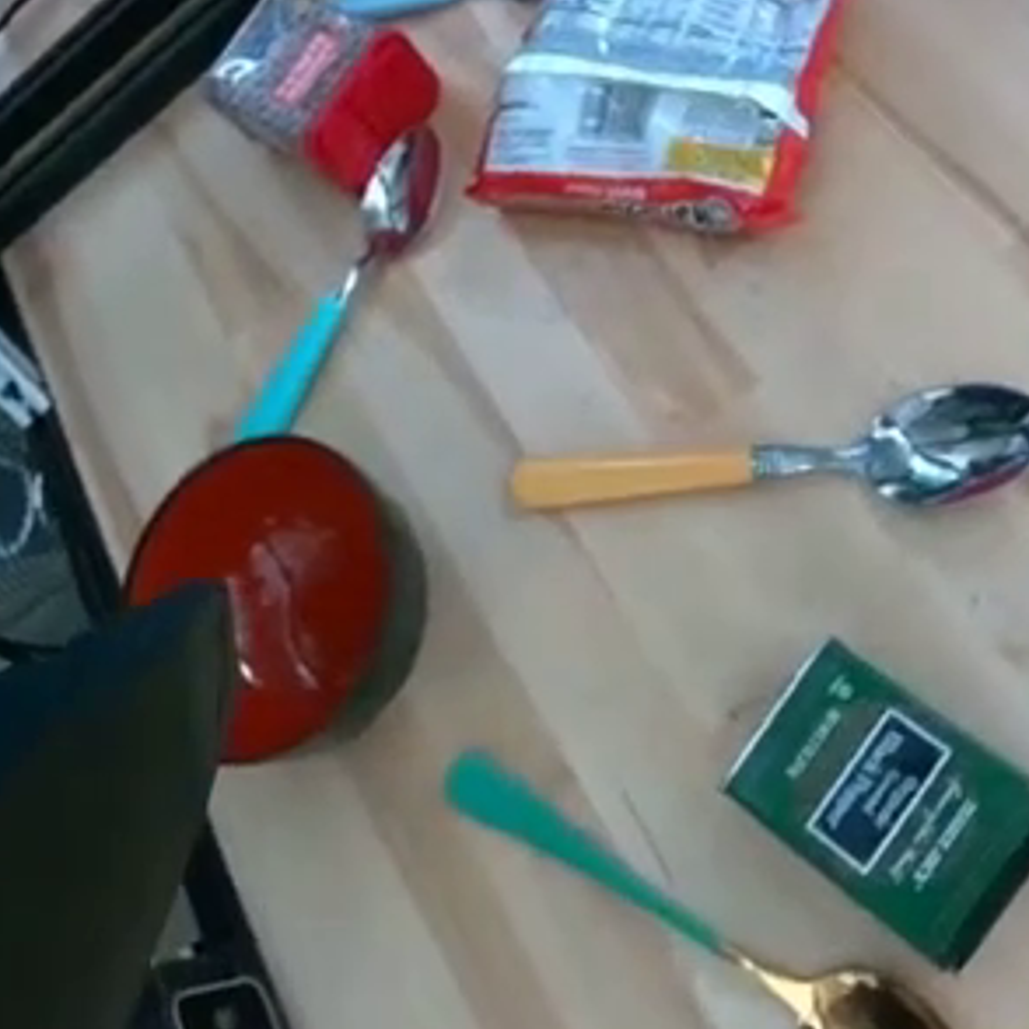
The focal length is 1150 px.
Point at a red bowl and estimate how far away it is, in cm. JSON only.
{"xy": [271, 523], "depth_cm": 42.2}
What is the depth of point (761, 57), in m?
0.415
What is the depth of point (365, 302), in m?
0.494
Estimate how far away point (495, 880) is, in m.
0.394
